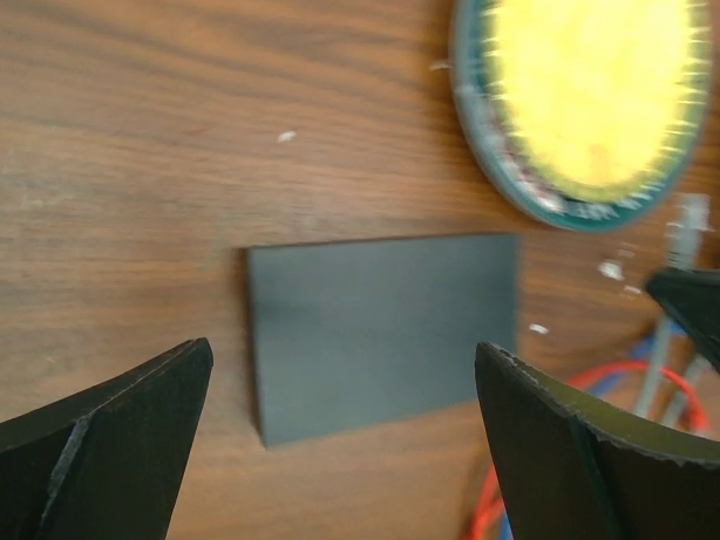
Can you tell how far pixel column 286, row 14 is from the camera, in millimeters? 233 millimeters.
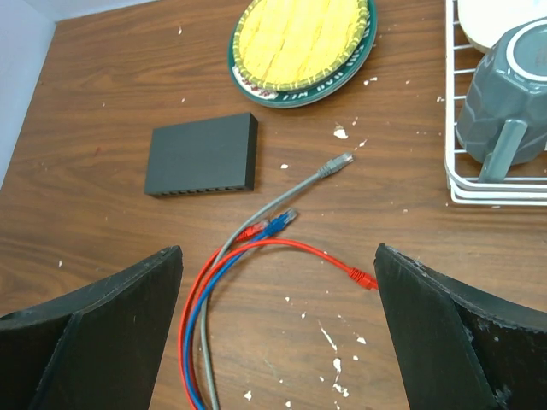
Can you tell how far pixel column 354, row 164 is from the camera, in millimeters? 391 millimeters.
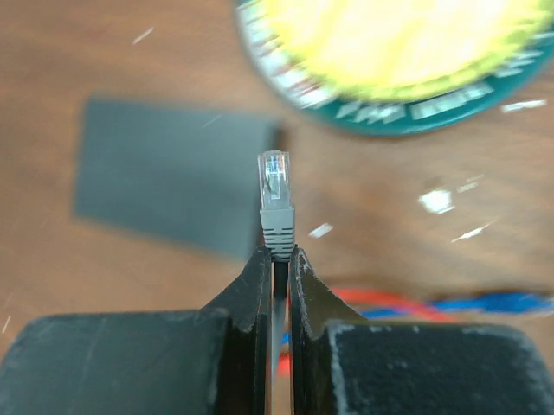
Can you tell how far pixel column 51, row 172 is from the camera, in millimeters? 304 millimeters.
